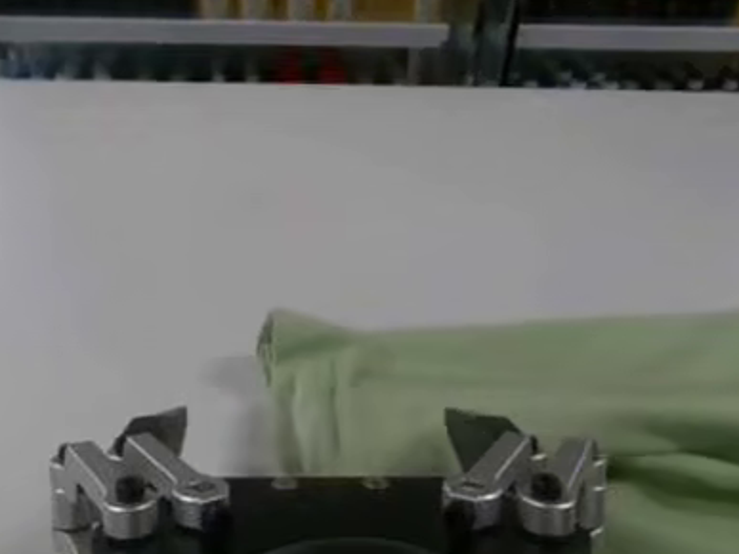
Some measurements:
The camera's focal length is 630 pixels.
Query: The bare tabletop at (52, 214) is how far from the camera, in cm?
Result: About 38.6 cm
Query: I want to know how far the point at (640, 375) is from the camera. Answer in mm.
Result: About 322 mm
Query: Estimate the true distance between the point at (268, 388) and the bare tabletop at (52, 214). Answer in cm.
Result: About 20.7 cm
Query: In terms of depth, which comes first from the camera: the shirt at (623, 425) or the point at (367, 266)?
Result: The shirt at (623, 425)
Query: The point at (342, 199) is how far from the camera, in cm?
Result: About 43.7 cm
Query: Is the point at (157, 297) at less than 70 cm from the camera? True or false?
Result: True
